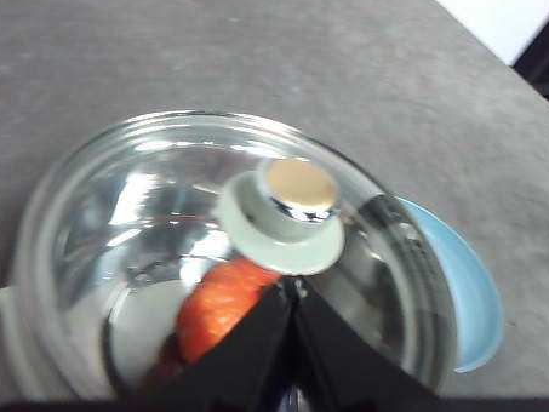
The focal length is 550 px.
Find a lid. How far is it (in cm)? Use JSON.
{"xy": [170, 194], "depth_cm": 38.7}
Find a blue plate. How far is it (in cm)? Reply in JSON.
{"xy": [472, 287], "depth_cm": 56.4}
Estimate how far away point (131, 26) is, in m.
0.67
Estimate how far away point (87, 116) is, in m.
0.53
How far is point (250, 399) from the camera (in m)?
0.08
